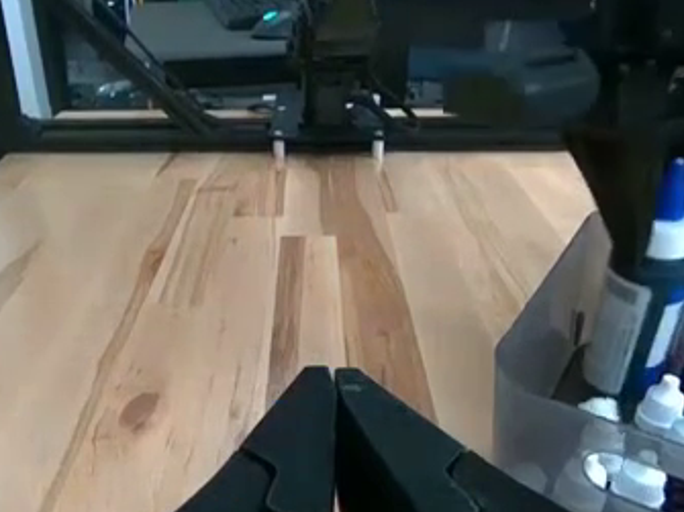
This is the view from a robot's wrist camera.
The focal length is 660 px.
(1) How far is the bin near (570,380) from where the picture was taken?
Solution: approximately 0.373 meters
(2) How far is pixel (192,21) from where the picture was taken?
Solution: approximately 1.241 meters
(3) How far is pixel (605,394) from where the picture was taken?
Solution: approximately 0.342 meters
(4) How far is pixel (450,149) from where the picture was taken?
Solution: approximately 0.756 meters
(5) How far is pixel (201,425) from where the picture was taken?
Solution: approximately 0.329 meters
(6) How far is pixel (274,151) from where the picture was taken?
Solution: approximately 0.707 meters
